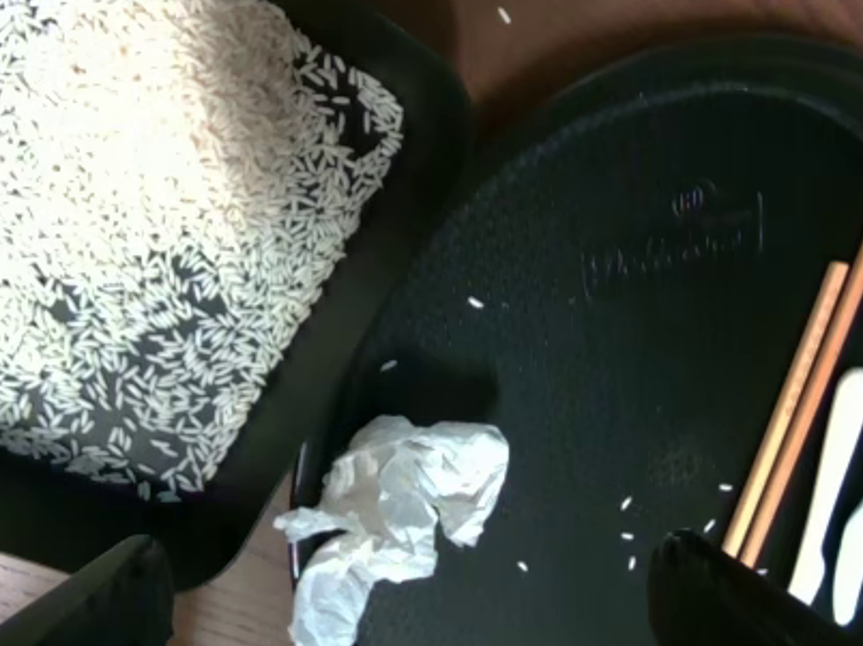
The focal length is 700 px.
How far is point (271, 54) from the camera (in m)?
0.220
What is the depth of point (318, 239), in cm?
24.1
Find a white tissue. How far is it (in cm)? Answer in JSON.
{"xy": [415, 475], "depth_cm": 23.9}
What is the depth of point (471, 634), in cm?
30.7
